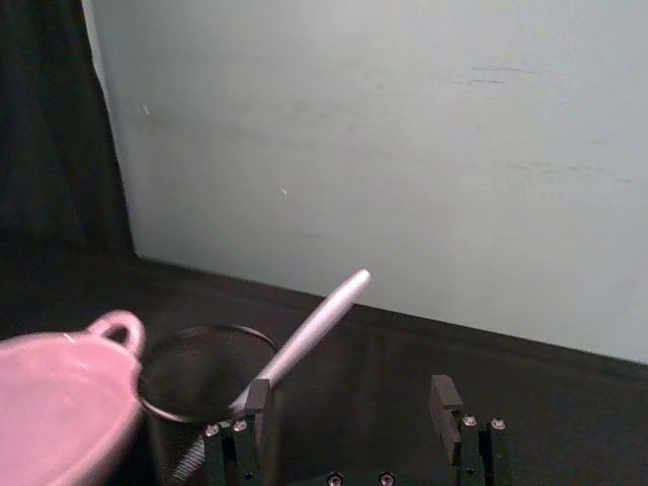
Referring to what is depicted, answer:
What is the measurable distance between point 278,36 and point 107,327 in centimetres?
59.3

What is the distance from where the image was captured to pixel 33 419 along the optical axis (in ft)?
1.002

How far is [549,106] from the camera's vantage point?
623mm

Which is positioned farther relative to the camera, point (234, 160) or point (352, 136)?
point (234, 160)

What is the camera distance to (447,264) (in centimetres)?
77.3

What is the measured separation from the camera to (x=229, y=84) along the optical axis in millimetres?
777

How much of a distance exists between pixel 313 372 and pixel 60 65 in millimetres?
817

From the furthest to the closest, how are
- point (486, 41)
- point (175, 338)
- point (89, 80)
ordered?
1. point (89, 80)
2. point (486, 41)
3. point (175, 338)

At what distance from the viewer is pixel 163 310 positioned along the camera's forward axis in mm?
473

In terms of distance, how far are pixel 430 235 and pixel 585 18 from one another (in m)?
0.402

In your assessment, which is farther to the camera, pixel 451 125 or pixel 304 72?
pixel 304 72

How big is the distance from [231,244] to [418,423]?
2.184ft

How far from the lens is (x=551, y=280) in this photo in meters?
0.722

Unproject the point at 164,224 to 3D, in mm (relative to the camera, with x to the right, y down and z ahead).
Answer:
(-383, -47, 961)

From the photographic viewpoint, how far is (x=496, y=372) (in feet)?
1.302

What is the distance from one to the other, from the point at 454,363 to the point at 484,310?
420mm

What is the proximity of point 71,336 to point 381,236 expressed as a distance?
22.70 inches

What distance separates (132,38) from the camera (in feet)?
2.651

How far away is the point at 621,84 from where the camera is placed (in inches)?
23.00

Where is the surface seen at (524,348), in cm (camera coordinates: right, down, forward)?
(21.8, 11.4, 42.7)

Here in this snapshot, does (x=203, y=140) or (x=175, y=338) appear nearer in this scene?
(x=175, y=338)

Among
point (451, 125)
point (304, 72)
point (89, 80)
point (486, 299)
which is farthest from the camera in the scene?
point (89, 80)

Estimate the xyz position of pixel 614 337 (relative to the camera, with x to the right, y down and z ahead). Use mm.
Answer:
(533, 172, 723)
